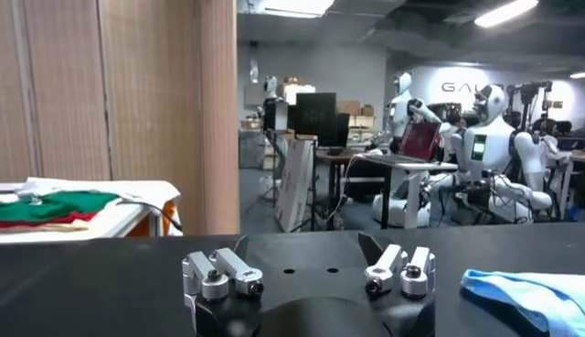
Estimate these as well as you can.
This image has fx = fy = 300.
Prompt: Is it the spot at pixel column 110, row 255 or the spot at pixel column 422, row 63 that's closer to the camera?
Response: The spot at pixel column 110, row 255.

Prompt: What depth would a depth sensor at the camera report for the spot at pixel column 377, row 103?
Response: About 719 cm.

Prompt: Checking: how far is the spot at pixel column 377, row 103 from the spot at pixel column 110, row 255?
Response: About 730 cm.

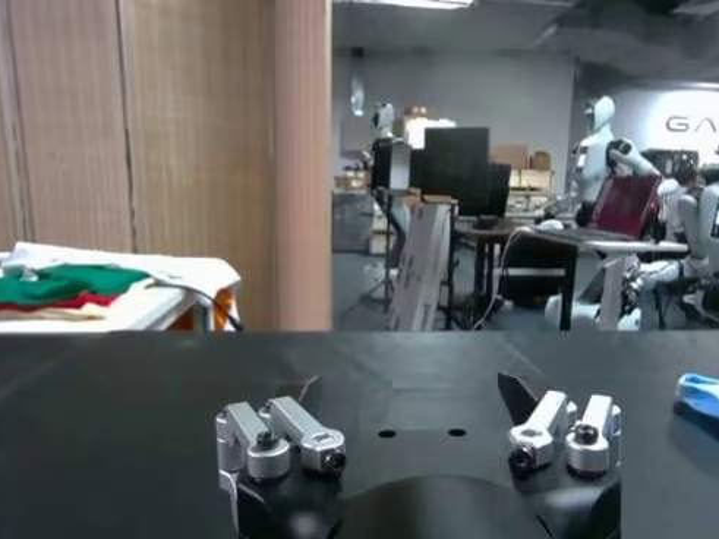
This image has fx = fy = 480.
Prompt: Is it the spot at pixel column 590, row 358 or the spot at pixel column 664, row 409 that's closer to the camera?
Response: The spot at pixel column 664, row 409.

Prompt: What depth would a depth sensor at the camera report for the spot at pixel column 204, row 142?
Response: About 176 cm.

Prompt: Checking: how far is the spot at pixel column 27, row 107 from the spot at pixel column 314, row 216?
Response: About 112 cm.

